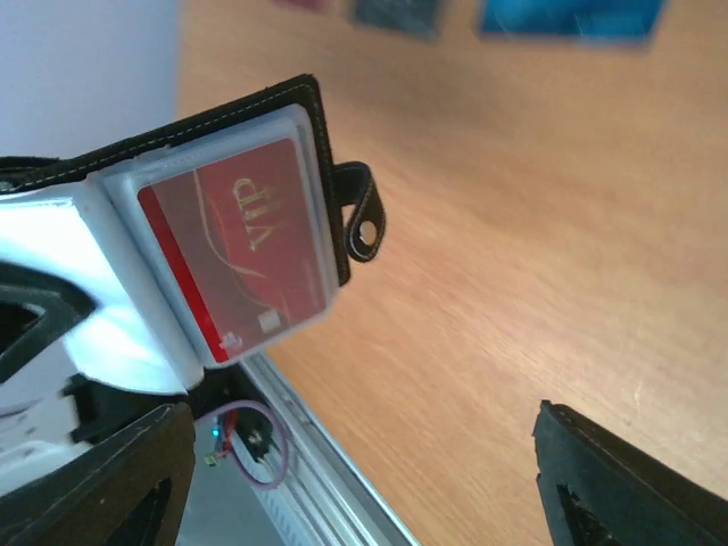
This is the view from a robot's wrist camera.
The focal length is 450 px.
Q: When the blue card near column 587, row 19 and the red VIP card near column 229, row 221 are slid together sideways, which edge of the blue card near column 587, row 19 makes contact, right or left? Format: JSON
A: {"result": "left"}
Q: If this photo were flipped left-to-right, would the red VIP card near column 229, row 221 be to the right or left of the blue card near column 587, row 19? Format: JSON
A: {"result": "right"}
